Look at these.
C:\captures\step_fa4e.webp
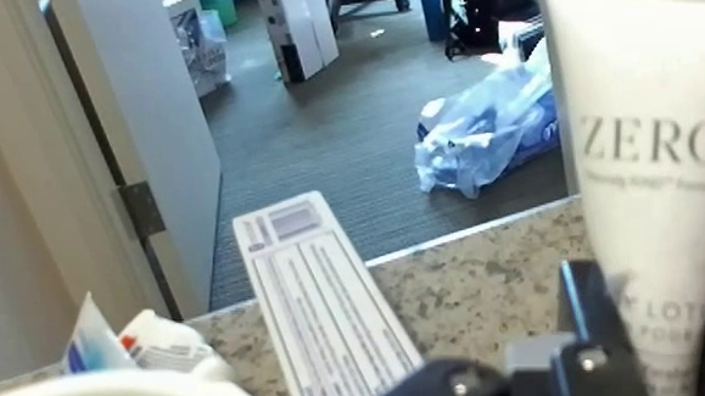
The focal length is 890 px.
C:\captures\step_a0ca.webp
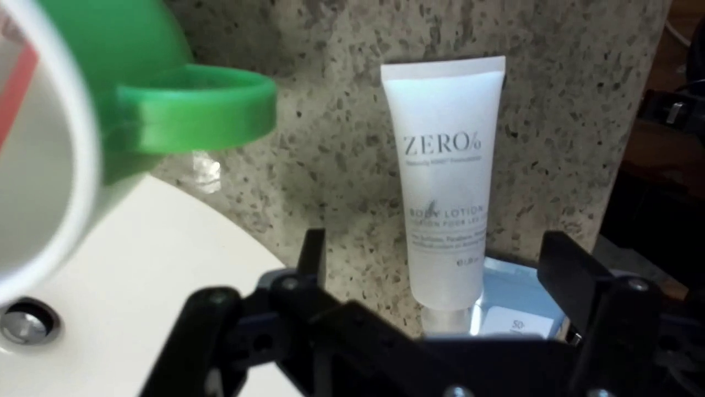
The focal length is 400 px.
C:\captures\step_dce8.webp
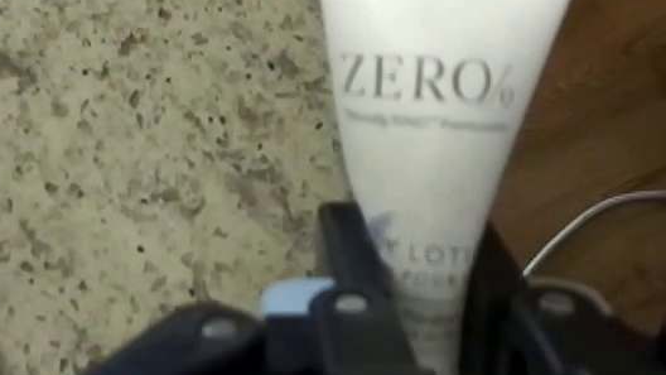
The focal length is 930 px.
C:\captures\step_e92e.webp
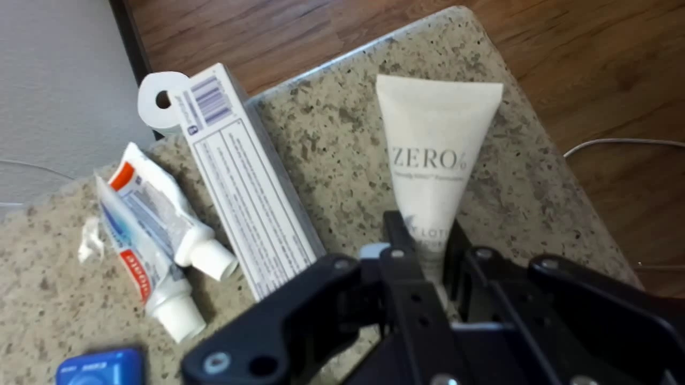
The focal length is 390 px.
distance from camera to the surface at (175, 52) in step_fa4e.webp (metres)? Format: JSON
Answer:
{"estimate_m": 2.36}
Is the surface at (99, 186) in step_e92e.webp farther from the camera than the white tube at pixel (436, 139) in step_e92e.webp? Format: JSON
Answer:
{"estimate": true}
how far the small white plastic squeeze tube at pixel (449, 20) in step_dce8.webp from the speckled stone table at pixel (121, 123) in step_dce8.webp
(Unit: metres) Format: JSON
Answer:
{"estimate_m": 0.15}
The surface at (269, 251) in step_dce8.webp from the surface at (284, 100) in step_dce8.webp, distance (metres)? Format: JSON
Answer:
{"estimate_m": 0.05}
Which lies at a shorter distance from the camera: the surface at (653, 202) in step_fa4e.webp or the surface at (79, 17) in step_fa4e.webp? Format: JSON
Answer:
{"estimate": "surface at (653, 202) in step_fa4e.webp"}
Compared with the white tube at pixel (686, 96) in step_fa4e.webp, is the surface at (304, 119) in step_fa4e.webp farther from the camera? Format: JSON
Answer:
{"estimate": true}
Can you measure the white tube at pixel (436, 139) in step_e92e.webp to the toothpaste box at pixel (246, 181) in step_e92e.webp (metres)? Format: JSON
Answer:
{"estimate_m": 0.10}
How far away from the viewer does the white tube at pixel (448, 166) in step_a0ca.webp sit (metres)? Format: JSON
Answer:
{"estimate_m": 0.15}
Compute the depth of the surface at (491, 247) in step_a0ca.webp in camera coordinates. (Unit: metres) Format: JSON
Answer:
{"estimate_m": 0.19}
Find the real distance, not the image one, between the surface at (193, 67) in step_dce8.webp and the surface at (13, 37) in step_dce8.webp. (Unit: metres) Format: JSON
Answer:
{"estimate_m": 0.06}
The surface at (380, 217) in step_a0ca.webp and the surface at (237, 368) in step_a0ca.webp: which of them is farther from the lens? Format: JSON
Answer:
{"estimate": "surface at (380, 217) in step_a0ca.webp"}
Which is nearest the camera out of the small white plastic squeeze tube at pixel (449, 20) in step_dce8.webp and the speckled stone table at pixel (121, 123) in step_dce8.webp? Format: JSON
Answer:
{"estimate": "small white plastic squeeze tube"}
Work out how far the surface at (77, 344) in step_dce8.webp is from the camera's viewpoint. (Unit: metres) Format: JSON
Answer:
{"estimate_m": 0.24}
